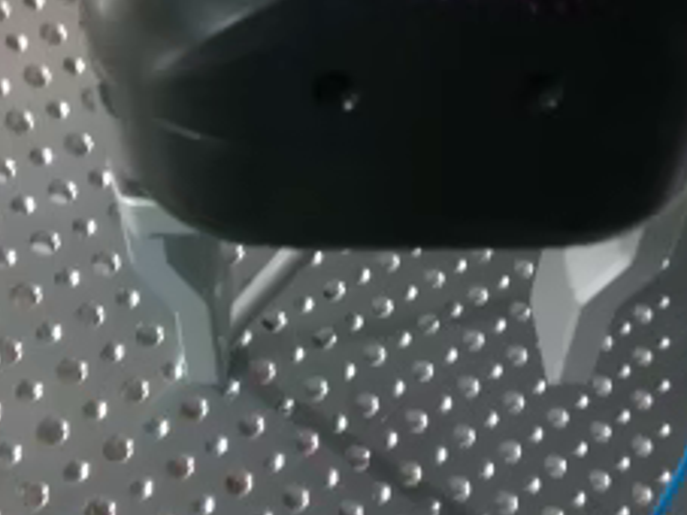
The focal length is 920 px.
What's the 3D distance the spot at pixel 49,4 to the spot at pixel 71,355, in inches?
5.2in
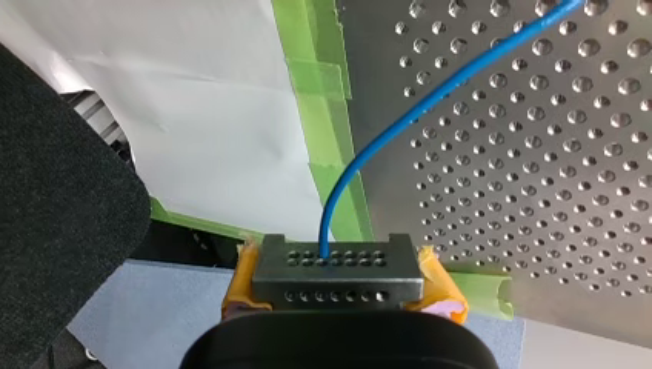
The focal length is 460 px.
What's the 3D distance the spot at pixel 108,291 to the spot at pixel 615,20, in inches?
23.8in
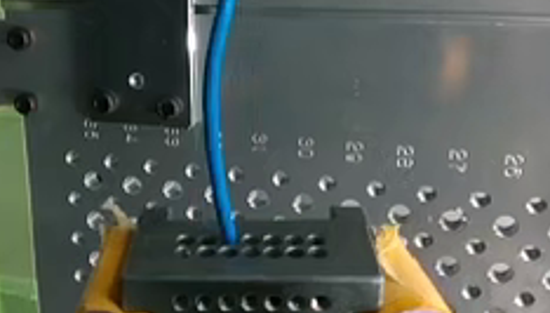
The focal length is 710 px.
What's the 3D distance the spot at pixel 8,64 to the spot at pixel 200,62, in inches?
3.7in
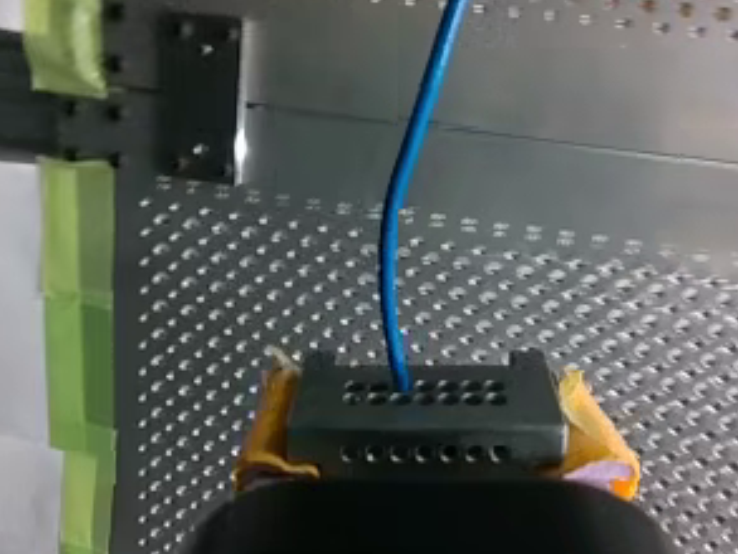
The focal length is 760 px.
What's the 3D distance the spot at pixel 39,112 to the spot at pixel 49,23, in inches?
2.3in
